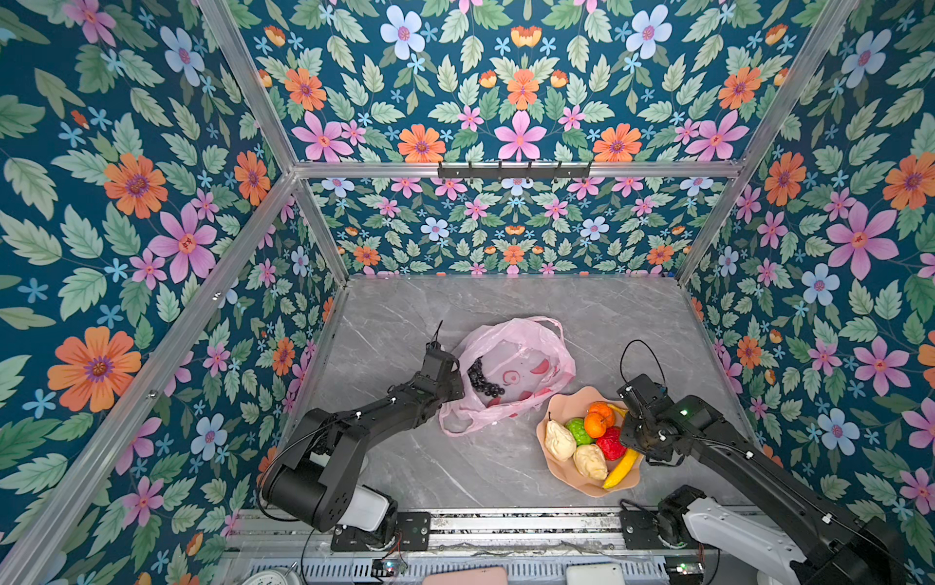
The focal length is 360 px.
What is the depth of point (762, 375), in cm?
91.9
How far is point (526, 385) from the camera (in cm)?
97.1
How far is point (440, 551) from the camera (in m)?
0.734
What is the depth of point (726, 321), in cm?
105.7
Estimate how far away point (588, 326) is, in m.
1.106
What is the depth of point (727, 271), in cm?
104.3
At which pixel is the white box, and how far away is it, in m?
(608, 572), 0.689 m
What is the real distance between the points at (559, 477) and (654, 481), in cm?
23.7
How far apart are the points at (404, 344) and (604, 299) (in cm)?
65.5
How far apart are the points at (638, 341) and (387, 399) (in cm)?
48.6
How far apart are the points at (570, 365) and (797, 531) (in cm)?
53.6
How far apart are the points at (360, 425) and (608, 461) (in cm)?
57.2
